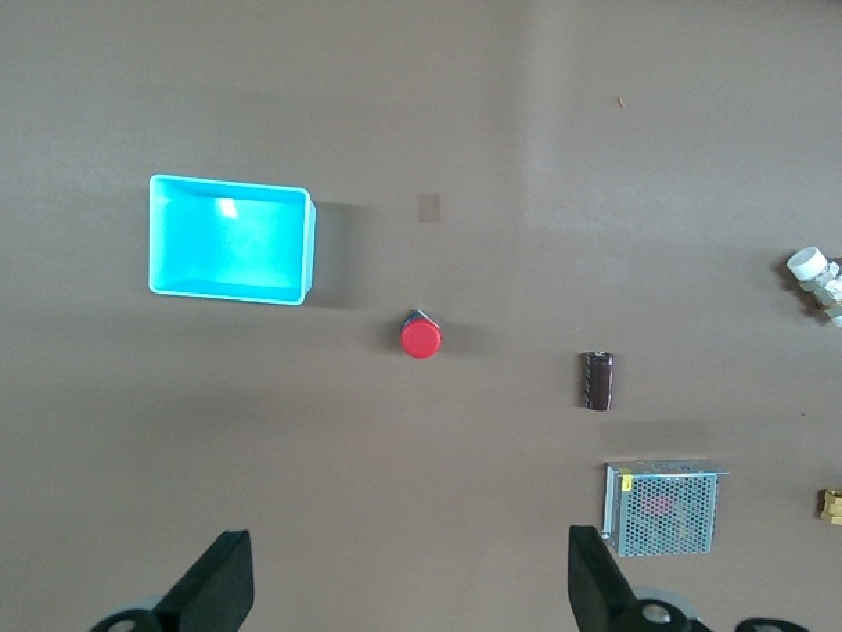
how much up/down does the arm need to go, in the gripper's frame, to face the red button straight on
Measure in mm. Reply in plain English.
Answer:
In the eye-in-hand camera, the up/down gap between the gripper's aim and the red button is 34 mm up.
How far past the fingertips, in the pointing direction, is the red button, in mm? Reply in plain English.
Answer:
The remaining forward travel before the fingers are even with the red button is 356 mm.
